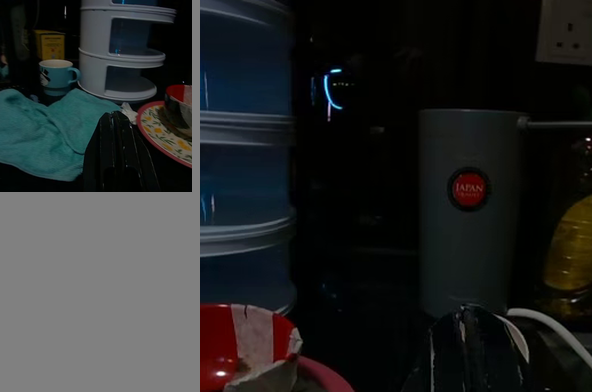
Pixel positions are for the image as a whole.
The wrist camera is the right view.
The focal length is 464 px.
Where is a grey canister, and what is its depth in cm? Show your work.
Location: (470, 210)
Edges: (420, 213), (517, 213)
Apparent size = 517 - 420 = 97 px
True size ≈ 10.9 cm
Depth = focal length × true size / apparent size = 464 × 10.9 / 97 = 52.1 cm
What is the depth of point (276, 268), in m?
0.569
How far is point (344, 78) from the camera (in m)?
0.583
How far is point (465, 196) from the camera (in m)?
0.489
